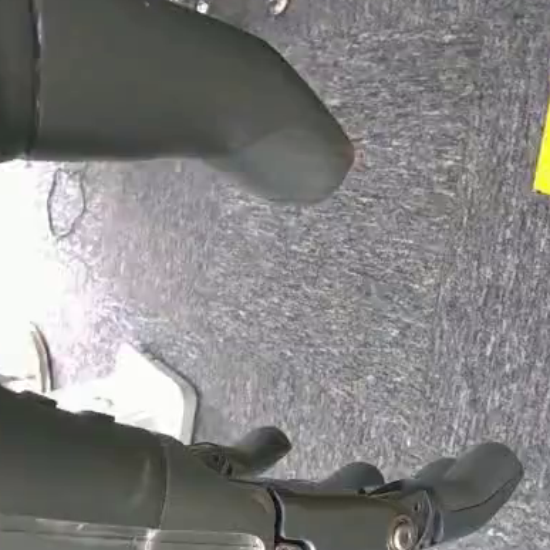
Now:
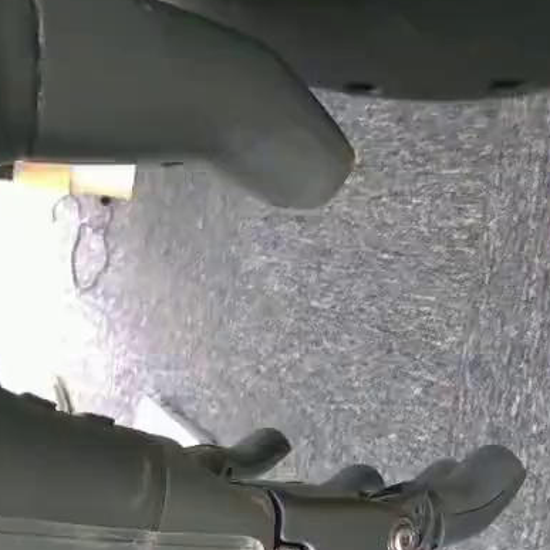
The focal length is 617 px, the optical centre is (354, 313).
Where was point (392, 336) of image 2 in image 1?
[371, 279]
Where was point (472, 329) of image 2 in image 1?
[449, 271]
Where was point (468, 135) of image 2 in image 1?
[448, 76]
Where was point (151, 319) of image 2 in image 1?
[129, 265]
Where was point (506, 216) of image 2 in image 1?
[485, 158]
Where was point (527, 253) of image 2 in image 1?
[505, 195]
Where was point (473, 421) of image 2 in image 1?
[449, 362]
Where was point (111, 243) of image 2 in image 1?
[88, 188]
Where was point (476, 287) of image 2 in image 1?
[454, 230]
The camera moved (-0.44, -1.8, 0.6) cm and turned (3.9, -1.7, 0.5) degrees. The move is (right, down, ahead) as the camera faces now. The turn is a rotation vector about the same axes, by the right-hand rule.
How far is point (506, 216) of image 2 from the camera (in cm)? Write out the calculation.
Match in image 1: (485, 158)
Lens distortion: small
With the camera's turn undone = (485, 158) rotated by (-3.9, 1.7, -0.5) degrees = (501, 200)
Parallax in y = 200 - 216 = -16 px
Pixels from centre = 200 - 313 = -113 px
Depth = (focal length * move down - pixels from centre * move ahead) / parallax = (617 * (-1.8) - (-113) * 0.6) / (-16) = (-1110.6 - (-67.8)) / (-16) = -1042.8 / (-16) = 65.2 cm
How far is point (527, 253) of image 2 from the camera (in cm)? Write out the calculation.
Match in image 1: (505, 195)
Lens distortion: small
With the camera's turn undone = (505, 195) rotated by (-3.9, 1.7, -0.5) degrees = (522, 236)
Parallax in y = 236 - 253 = -17 px
Pixels from centre = 236 - 313 = -77 px
Depth = (focal length * move down - pixels from centre * move ahead) / parallax = (617 * (-1.8) - (-77) * 0.6) / (-17) = (-1110.6 - (-46.2)) / (-17) = -1064.4 / (-17) = 62.6 cm
